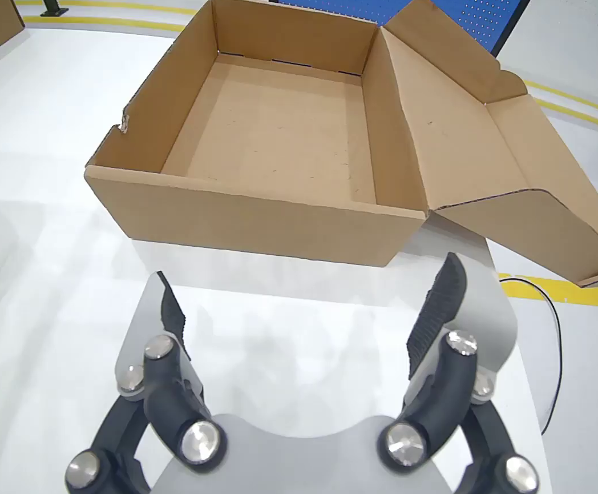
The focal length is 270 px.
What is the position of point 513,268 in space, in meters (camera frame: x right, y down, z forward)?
(0.948, 0.104, 1.145)

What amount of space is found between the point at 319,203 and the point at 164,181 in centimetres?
8.9

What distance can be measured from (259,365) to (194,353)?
0.135ft

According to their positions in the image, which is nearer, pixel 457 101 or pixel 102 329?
pixel 102 329

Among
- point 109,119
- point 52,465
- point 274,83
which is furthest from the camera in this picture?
point 274,83

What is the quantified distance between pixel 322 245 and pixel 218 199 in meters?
0.078

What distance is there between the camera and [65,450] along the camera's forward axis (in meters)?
0.146

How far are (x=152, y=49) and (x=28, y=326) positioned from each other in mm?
383

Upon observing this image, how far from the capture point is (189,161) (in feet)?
0.820

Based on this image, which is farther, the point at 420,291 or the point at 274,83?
the point at 274,83

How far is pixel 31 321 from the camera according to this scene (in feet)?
0.581

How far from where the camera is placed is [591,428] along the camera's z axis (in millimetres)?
844

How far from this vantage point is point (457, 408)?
6.3 cm

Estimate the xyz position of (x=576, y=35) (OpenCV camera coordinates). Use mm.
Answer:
(1773, -1357, 1454)

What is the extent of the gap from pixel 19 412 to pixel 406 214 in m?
0.251

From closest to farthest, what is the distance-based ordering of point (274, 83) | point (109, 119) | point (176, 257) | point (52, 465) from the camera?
point (52, 465) < point (176, 257) < point (109, 119) < point (274, 83)

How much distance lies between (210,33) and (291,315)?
0.334 meters

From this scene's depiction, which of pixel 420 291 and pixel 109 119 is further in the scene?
pixel 109 119

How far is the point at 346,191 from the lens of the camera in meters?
0.256

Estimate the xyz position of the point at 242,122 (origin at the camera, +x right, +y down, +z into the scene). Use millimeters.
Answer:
(-61, -129, 289)

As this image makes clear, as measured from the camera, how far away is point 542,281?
3.713ft

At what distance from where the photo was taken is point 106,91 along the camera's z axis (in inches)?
12.42

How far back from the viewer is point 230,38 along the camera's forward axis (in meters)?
0.340
